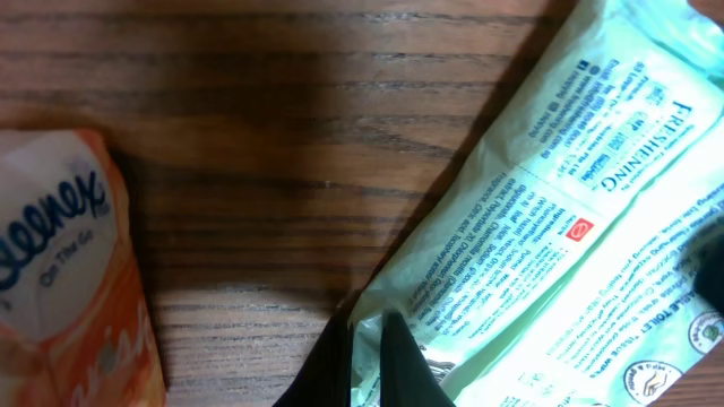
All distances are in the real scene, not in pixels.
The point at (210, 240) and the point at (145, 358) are 3.0 cm apart.
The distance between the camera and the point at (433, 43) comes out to 8.2 cm.
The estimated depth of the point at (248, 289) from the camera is 9.5 cm.
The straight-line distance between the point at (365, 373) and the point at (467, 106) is 7.2 cm.
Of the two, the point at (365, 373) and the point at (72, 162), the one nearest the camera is the point at (72, 162).
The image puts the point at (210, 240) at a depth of 8.8 cm.
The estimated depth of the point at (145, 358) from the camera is 8.2 cm.
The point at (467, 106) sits 8.8 cm from the camera.
